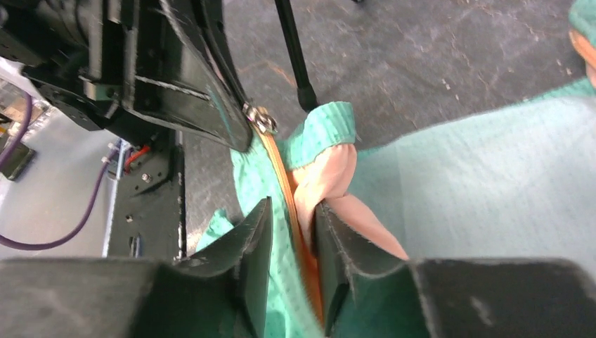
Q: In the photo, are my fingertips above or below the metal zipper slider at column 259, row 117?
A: below
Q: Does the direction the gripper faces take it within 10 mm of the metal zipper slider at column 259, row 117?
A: no
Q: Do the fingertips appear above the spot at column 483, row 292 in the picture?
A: yes
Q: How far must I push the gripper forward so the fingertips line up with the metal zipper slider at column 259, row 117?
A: 5.1 cm
